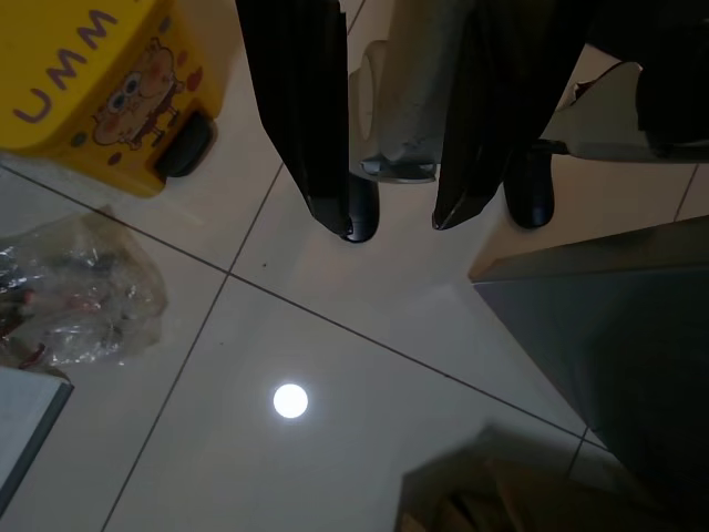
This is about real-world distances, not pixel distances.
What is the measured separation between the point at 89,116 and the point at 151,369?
355 mm

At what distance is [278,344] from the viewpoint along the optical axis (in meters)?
0.637

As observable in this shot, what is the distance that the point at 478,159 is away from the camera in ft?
0.261

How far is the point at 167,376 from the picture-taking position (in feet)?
2.000

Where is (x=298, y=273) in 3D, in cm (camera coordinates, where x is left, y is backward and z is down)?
(8.3, -64.3, -0.1)

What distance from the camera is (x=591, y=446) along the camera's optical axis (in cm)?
67.3

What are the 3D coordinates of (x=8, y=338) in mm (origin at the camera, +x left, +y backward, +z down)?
(415, -520, 78)

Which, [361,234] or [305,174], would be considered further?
[361,234]

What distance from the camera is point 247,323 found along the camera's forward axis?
2.071ft

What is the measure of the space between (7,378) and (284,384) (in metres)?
0.348

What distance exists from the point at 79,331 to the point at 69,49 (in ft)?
1.122

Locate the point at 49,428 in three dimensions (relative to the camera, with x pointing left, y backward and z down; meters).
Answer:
(0.409, -0.581, 0.207)

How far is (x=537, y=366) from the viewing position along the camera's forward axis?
66.1cm

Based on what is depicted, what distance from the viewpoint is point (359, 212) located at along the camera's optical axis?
640 millimetres

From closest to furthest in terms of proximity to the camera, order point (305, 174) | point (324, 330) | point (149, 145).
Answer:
point (305, 174) < point (149, 145) < point (324, 330)

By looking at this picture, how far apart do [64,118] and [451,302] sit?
0.518m

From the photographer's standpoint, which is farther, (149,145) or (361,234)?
(361,234)

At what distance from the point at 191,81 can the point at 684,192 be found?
2.435 ft

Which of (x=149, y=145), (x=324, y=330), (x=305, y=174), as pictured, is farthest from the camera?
(x=324, y=330)

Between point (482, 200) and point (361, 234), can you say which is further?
point (361, 234)

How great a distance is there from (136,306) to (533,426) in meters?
0.605

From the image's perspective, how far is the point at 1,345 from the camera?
521 millimetres

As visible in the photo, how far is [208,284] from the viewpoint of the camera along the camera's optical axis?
2.044 ft
